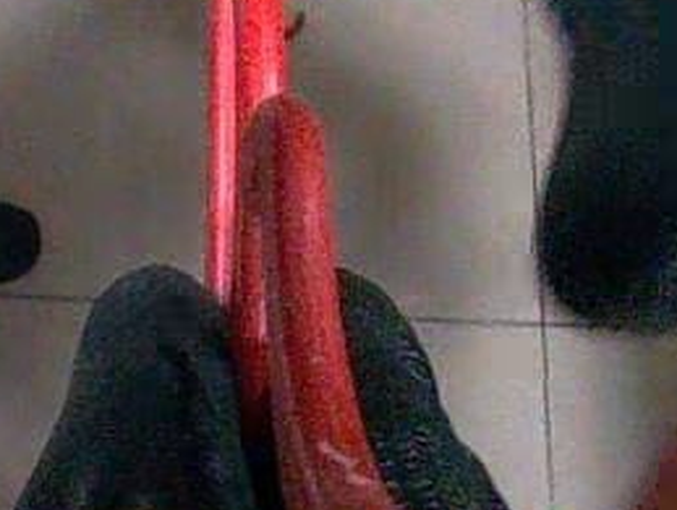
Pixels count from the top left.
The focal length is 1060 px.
Prompt: Which one's further back, point (372, 506) or point (359, 296)?
Response: The more distant is point (359, 296).

Prompt: Estimate how far from the lens point (288, 215) is. (in centimetres)
Response: Maybe 7.2 centimeters.

Prompt: Need depth of point (571, 427) from the camera. (in centimetres)
Response: 84.7 centimeters or so.

Prompt: I'd like the distance from the camera to point (307, 179). (in centimetres)
Response: Looks like 7.4 centimeters.

Prompt: I'd like the distance from the camera to point (492, 346). (in centimetres)
Response: Roughly 84.4 centimeters.

Prompt: Estimate, in the real 3D scene, the distance from point (571, 427) to point (359, 296). (in centimetres)
Response: approx 79.3 centimeters

